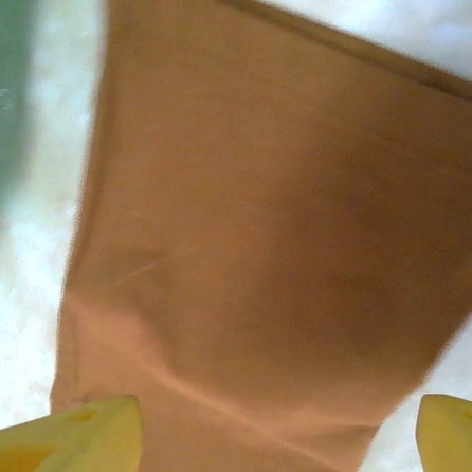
what in-plane offset gets the end effector aligned with the trouser leg at 298,243 in the wrist cam view

0.9 cm to the right; 0.2 cm up.

How much does the wrist need to advance for the fingertips to be even with the trouser leg at 298,243?

9.1 cm.

